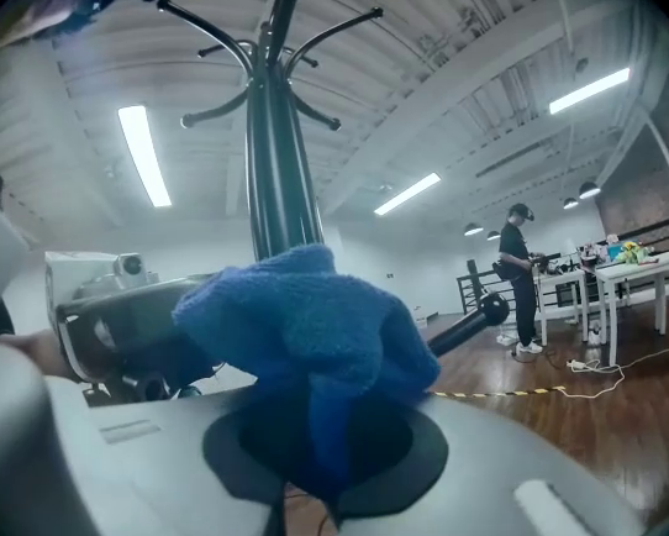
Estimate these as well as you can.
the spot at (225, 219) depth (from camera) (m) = 2.7
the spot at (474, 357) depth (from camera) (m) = 1.8
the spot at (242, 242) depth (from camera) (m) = 2.7
